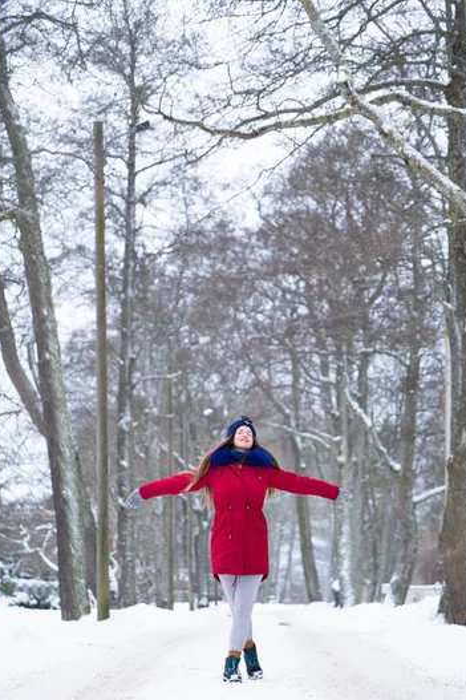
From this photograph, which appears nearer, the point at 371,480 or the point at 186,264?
the point at 186,264

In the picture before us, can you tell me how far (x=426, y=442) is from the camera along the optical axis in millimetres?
38097

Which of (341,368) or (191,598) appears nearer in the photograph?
(341,368)

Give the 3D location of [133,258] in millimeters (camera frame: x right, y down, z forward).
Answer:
(-2705, -2487, 30532)

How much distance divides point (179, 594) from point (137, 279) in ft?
100

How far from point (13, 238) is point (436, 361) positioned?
19442 millimetres

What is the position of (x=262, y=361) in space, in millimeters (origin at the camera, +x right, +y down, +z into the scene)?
(867, 355, 33344)

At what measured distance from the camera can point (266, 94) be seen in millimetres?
14382

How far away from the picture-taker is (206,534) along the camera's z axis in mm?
50078

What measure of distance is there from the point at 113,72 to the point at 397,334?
14.1 meters

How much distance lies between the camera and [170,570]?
35748mm

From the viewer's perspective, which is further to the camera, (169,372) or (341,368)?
(169,372)

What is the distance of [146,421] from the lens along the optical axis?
39.8 metres

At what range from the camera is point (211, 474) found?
8745 millimetres

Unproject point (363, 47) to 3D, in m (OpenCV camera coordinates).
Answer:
(1.69, -3.94, 14.67)

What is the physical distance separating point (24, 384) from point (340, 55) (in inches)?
492

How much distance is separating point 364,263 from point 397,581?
847 centimetres

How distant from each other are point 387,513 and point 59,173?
2981 cm

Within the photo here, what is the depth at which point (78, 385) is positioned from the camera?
4429 cm

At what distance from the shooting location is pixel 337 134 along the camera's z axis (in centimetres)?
2491

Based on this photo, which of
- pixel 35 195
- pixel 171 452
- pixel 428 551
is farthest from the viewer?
pixel 428 551

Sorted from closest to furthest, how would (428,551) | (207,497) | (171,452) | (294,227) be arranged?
(207,497) → (294,227) → (171,452) → (428,551)

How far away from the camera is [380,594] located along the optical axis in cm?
4092
